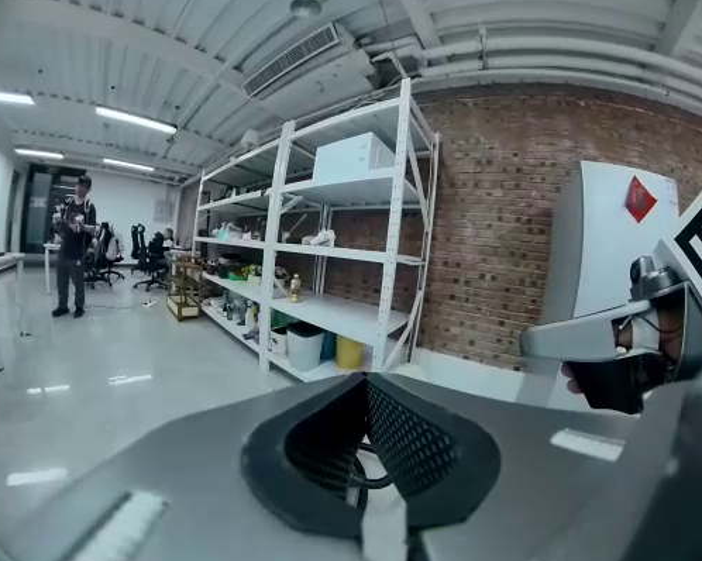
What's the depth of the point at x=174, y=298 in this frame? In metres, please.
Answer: 2.5 m.
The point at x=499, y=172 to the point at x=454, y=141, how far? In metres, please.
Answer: 0.4 m.
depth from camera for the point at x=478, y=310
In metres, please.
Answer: 1.3 m.
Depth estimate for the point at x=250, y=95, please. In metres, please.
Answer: 1.7 m.
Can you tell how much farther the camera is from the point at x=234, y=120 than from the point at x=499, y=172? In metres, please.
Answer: 1.4 m.
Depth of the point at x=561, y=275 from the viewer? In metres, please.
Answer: 0.8 m.
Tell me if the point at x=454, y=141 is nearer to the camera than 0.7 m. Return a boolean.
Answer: False
